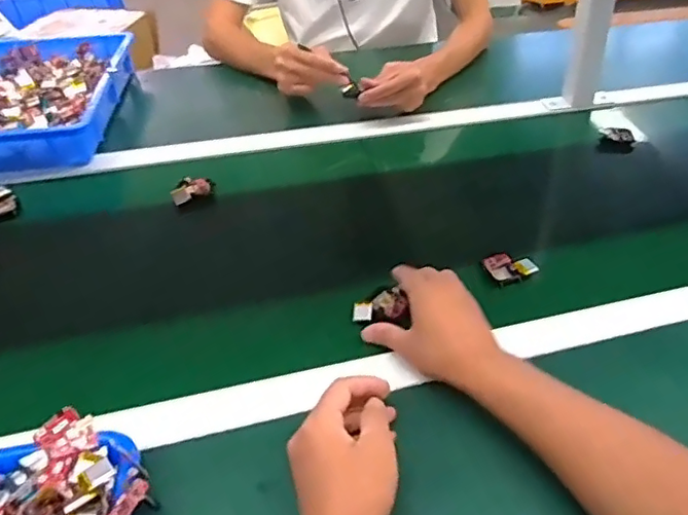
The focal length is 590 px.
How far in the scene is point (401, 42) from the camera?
3.676ft

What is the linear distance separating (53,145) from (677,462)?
773 millimetres

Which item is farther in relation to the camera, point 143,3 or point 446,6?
point 143,3

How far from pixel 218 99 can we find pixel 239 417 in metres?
0.601

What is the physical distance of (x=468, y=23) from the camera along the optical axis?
1018 millimetres

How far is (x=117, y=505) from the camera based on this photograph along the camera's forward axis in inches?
17.47

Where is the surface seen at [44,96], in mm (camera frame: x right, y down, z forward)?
(-436, -242, 919)

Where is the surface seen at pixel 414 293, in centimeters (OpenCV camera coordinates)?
(6.6, 3.2, 54.1)

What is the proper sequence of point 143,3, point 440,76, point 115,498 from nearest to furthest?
point 115,498 → point 440,76 → point 143,3

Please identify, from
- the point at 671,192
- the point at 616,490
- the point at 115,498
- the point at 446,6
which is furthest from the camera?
the point at 446,6

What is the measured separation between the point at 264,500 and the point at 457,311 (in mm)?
208

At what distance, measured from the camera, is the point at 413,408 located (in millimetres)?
504

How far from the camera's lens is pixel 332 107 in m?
0.961

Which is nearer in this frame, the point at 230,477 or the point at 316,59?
the point at 230,477

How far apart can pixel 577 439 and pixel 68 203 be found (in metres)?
0.651

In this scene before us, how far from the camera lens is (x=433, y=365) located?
0.505m

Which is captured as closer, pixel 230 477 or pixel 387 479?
pixel 387 479

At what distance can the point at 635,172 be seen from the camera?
82.1 centimetres

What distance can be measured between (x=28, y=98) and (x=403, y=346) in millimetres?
709

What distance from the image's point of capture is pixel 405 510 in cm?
44.4

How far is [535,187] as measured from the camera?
3.367 ft

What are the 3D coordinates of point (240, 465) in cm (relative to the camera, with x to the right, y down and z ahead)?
(-7.7, 15.9, 49.7)

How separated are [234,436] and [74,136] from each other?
19.34 inches
